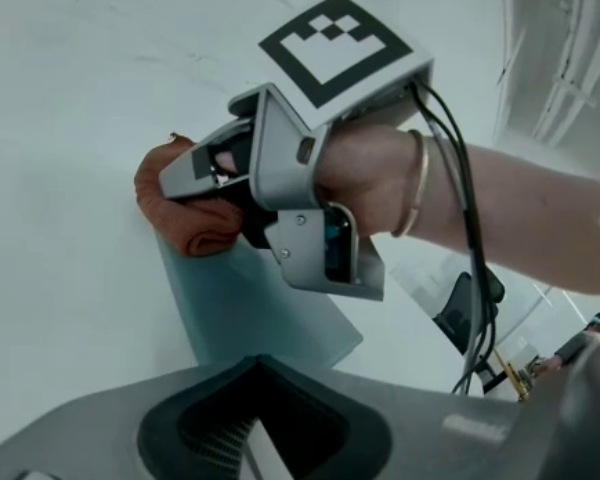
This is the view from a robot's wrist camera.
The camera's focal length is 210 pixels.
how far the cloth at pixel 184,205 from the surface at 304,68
~12.1cm
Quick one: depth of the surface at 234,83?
~25.1cm
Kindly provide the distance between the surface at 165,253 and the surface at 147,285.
~3.3cm
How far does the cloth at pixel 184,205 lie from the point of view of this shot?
~14.2cm
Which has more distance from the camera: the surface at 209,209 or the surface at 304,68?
the surface at 209,209
